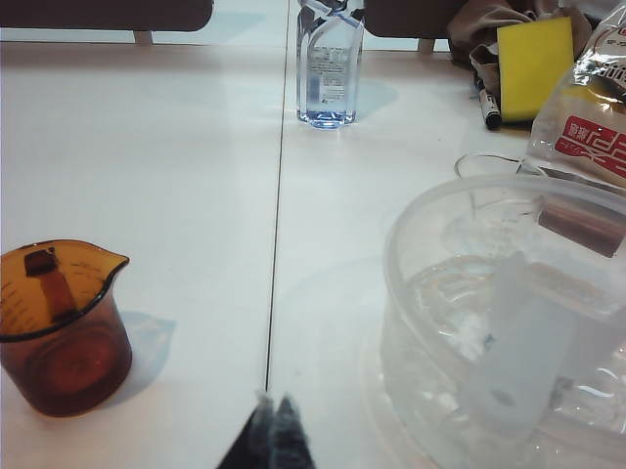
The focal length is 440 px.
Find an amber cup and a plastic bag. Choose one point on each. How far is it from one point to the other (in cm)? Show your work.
Amber cup: at (60, 327), depth: about 16.9 cm
Plastic bag: at (597, 106), depth: about 33.3 cm
Difference in the image plane: about 33.1 cm
Depth difference = 33.3 - 16.9 = 16.4 cm
Total distance = sqrt(difference in the image plane^2 + depth difference^2) = sqrt(33.1^2 + 16.4^2) = 36.9 cm
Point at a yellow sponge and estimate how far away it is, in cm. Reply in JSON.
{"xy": [534, 63], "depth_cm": 44.7}
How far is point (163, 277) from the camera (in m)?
0.277
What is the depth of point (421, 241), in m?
0.243
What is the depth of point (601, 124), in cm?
32.8
